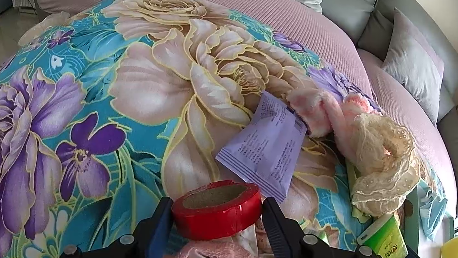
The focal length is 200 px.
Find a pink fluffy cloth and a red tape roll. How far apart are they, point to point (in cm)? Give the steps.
Pink fluffy cloth: at (321, 113), depth ≈ 18.1 cm
Red tape roll: at (217, 209), depth ≈ 9.6 cm
Offset in the image plane ≈ 12.6 cm
Depth offset = 18.1 - 9.6 = 8.5 cm
Distance = sqrt(offset in the image plane^2 + depth offset^2) = sqrt(12.6^2 + 8.5^2) = 15.2 cm
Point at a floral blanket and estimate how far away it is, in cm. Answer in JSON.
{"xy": [56, 123], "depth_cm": 13.7}
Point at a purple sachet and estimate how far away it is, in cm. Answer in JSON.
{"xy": [264, 145], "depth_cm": 15.2}
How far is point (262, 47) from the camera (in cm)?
26.4
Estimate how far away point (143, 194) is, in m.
0.134
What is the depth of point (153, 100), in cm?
17.2
